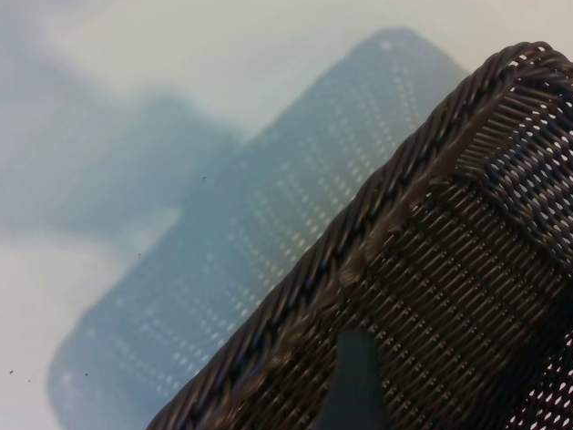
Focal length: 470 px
the spot at (x=427, y=397) observed depth: 12.0 in.
the spot at (x=84, y=322) distance from viewpoint: 11.2 in.
distance the spot at (x=300, y=21) to the spot at (x=427, y=397): 10.5 in.
